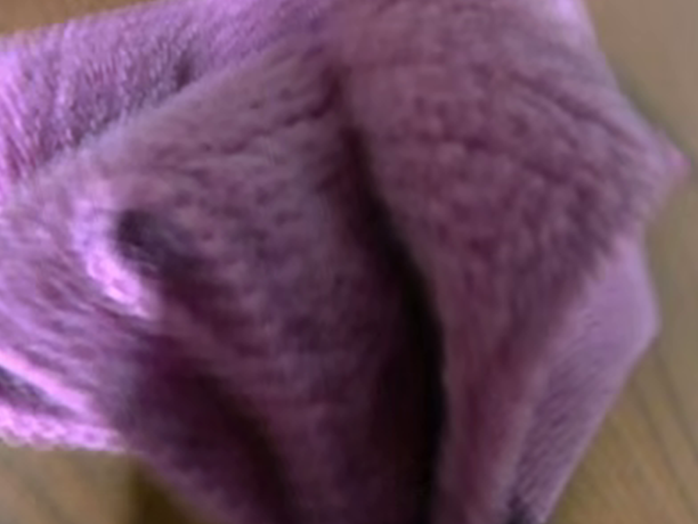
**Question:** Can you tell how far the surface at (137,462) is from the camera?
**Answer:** Approx. 12.0 cm

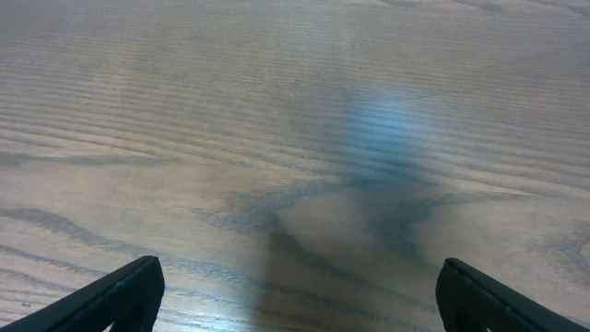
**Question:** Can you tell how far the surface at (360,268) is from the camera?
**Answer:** Approx. 18.7 cm

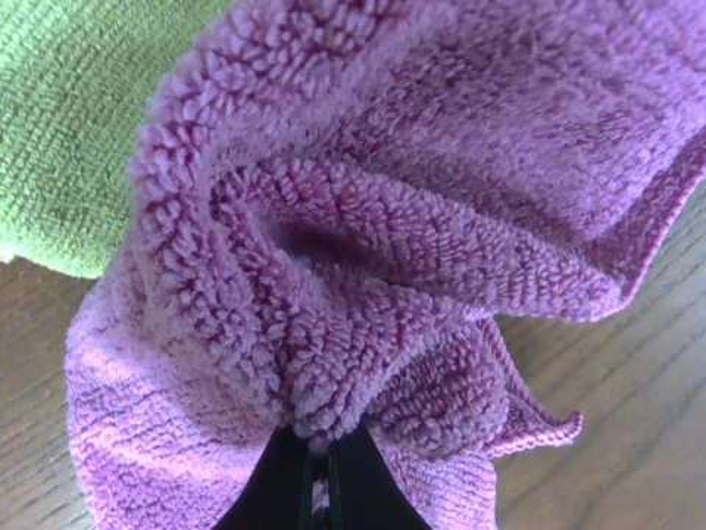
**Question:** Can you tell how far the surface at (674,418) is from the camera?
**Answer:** Approx. 16.5 cm

